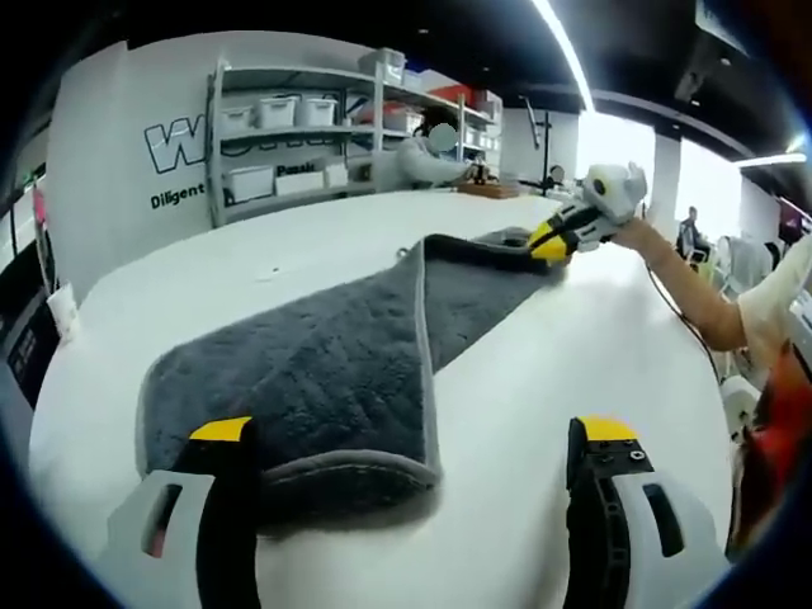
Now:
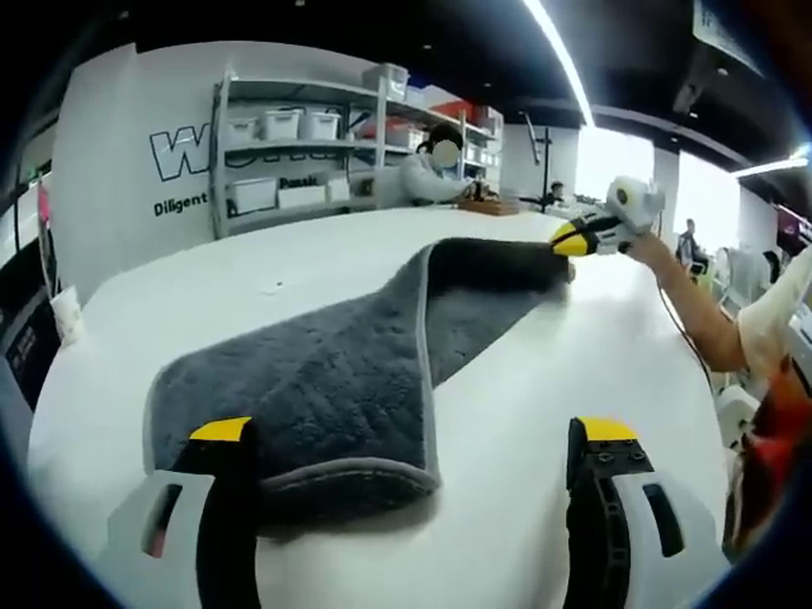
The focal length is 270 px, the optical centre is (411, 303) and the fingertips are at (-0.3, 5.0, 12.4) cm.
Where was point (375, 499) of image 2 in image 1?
[371, 495]
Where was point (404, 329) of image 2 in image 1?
[402, 311]
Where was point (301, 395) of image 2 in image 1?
[293, 382]
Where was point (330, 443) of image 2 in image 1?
[323, 433]
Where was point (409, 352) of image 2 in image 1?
[407, 335]
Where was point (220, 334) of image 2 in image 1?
[214, 322]
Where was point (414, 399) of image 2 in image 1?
[413, 384]
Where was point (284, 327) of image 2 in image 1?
[278, 313]
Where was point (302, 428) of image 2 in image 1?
[293, 418]
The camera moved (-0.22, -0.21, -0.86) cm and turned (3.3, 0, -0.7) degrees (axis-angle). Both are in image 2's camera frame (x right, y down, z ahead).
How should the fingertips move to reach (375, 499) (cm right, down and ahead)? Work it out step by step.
Same point in image 1: (371, 495)
Lens distortion: too large to triangulate
Estimated depth ≈ 10.8 cm
Right of the camera ≈ -1.8 cm
Down from the camera ≈ 9.8 cm
Offset = (right, down, depth) − fingertips = (-1.8, 9.8, 10.8) − (-0.3, 5.0, 12.4) = (-1.5, 4.8, -1.6) cm
Between the fingers? no
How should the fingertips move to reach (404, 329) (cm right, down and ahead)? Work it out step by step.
Same point in image 1: (402, 311)
Lens distortion: small
With the camera's turn undone = (402, 311) rotated by (-3.3, 0, 0.7) degrees = (402, 326)
Parallax in y = 326 − 329 = -3 px, too small to triangulate
Estimated depth ≈ 24.8 cm
Right of the camera = (x − centre x) × depth / focal length = (404 − 411) × 24.8 / 270 = -0.6 cm
Down from the camera = (y − centre y) × depth / focal length = (329 − 303) × 24.8 / 270 = 2.4 cm
Offset = (right, down, depth) − fingertips = (-0.6, 2.4, 24.8) − (-0.3, 5.0, 12.4) = (-0.3, -2.6, 12.4) cm
Between the fingers? no
